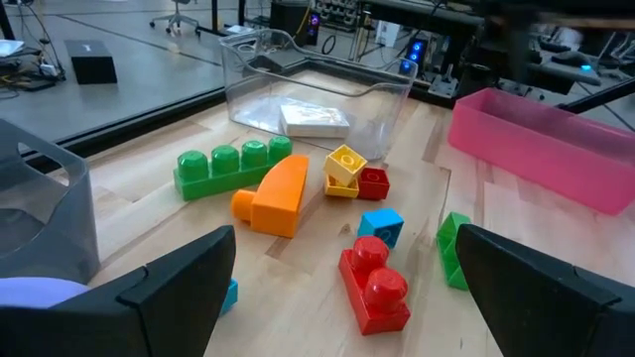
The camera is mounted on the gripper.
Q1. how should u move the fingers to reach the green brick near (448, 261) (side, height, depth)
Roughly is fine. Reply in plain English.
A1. 0.10 m to the right, 0.10 m down and 0.14 m forward in the gripper frame.

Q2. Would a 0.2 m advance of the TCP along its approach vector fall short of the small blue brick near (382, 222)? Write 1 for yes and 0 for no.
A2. 0

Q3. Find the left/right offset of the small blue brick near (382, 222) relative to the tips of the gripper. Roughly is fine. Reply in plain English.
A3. About 0.04 m to the right, I think.

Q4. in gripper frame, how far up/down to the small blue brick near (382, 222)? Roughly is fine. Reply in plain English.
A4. In the gripper frame, the vertical correction needed to align with the small blue brick near (382, 222) is 0.07 m down.

